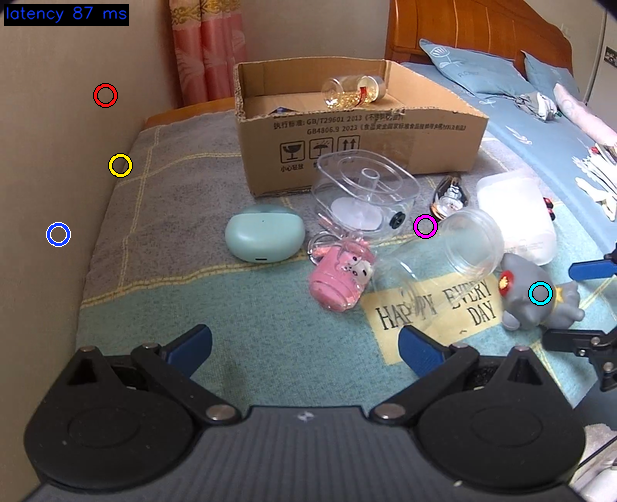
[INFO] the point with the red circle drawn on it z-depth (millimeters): 255
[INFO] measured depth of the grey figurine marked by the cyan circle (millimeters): 143
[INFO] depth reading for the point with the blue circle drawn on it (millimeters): 171
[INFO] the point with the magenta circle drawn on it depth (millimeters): 237
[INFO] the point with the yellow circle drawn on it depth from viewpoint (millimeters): 306
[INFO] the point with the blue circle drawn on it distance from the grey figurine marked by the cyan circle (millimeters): 363
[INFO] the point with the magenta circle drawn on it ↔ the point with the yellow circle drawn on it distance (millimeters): 367
